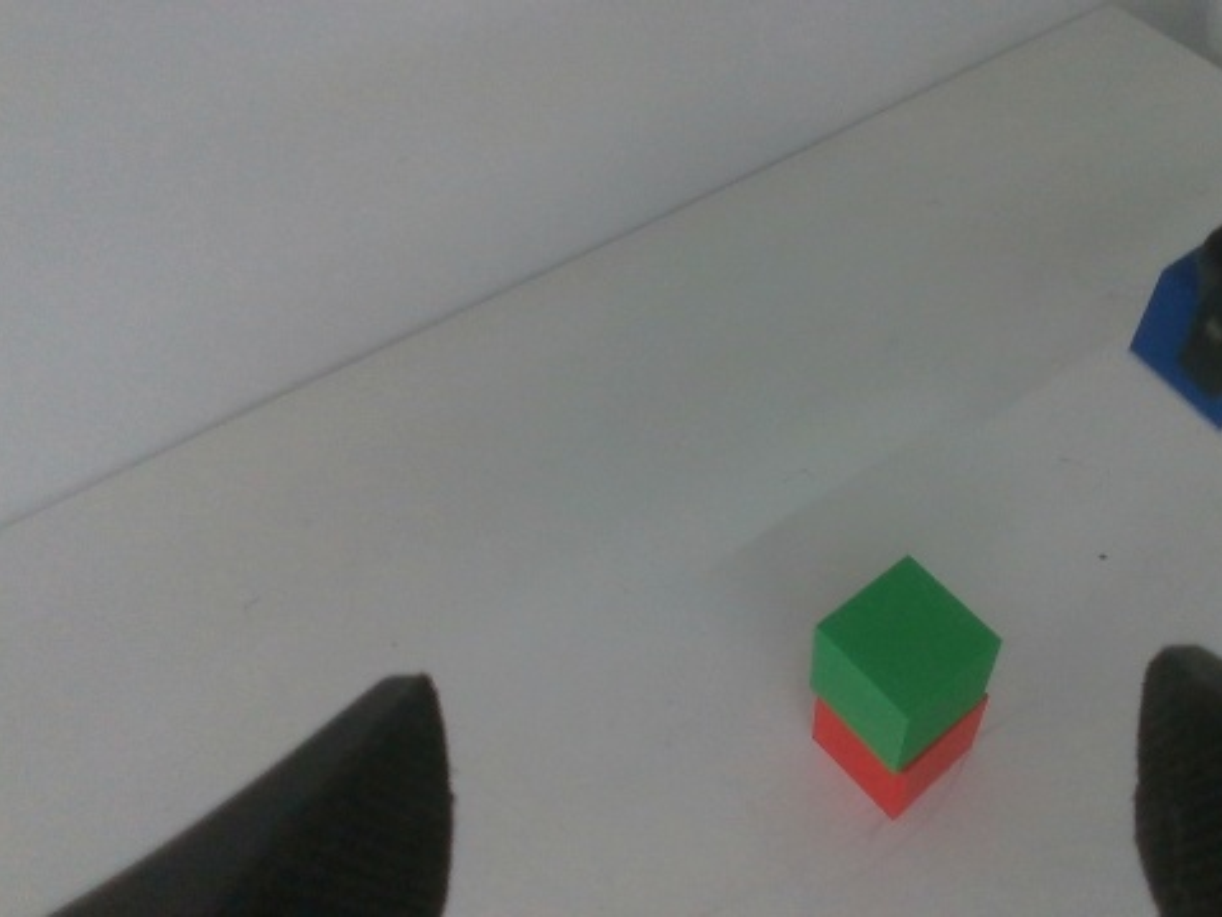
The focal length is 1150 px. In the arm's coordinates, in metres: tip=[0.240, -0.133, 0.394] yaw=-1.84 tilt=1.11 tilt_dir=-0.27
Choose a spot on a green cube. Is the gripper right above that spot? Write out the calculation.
Green cube: pixel (902, 648)
Spot straight below the gripper: below the image
Error right in the image: about 0.038 m
Error up in the image: about 0.160 m
Image right, in the arm's axes = (cos(yaw), sin(yaw)) = (cos(-1.84), sin(-1.84)) = (-0.266, -0.964)
Image up, in the arm's axes = (-sin(yaw), cos(yaw)) = (0.964, -0.266)
Move = error right * image right + error up * image up = 0.038 * (-0.266, -0.964) + 0.160 * (0.964, -0.266) = (0.144, -0.079) m
Goal = tip + move = (0.240, -0.133) + (0.144, -0.079) = (0.384, -0.212) m
Length of the move = sqrt(0.144^2 + (-0.079)^2) = 0.164 m
Lined up (within 0.02 m)? 0.164 >= 0.02, so no
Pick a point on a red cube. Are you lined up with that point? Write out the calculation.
Red cube: pixel (899, 790)
Spot straight below the gripper: below the image
Error right in the image: about 0.039 m
Error up in the image: about 0.147 m
Image right, in the arm's axes = (cos(yaw), sin(yaw)) = (cos(-1.84), sin(-1.84)) = (-0.266, -0.964)
Image up, in the arm's axes = (-sin(yaw), cos(yaw)) = (0.964, -0.266)
Move = error right * image right + error up * image up = 0.039 * (-0.266, -0.964) + 0.147 * (0.964, -0.266) = (0.131, -0.077) m
Goal = tip + move = (0.240, -0.133) + (0.131, -0.077) = (0.371, -0.210) m
Length of the move = sqrt(0.131^2 + (-0.077)^2) = 0.152 m
Lined up (within 0.02 m)? 0.152 >= 0.02, so no
